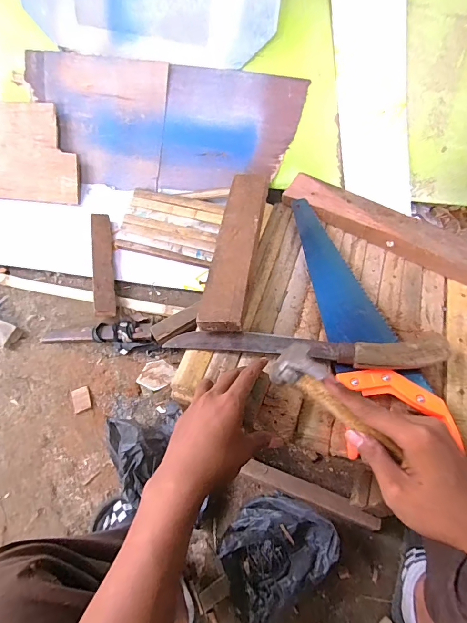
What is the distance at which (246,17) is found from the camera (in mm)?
982

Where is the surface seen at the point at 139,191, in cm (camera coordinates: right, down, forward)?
(-29.4, -37.7, 113.8)

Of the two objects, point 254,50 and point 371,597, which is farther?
point 254,50

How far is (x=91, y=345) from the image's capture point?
0.987 m

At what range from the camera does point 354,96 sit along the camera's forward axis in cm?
104.1

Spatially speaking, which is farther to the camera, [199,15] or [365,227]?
[199,15]

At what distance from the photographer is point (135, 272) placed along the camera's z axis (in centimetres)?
108.1

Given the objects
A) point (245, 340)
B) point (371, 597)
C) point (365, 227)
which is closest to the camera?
point (245, 340)

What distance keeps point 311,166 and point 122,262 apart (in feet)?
2.149

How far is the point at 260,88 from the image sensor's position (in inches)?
40.83

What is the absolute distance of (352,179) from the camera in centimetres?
112.9

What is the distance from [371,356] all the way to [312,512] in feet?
1.309

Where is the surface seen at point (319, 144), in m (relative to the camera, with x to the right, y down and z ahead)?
(0.262, -0.511, 1.108)

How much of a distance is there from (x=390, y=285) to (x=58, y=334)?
853 millimetres

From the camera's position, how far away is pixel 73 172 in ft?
3.925

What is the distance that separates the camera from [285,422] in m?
0.425

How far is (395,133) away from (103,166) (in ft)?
3.044

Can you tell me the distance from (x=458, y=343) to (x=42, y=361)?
0.955 metres

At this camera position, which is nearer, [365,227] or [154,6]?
[365,227]

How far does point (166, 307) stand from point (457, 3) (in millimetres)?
1149

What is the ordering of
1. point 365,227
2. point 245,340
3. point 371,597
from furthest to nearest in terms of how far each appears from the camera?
point 371,597
point 365,227
point 245,340

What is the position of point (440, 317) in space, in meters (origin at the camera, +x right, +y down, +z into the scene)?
(0.298, 0.009, 0.522)

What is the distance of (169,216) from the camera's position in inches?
43.52
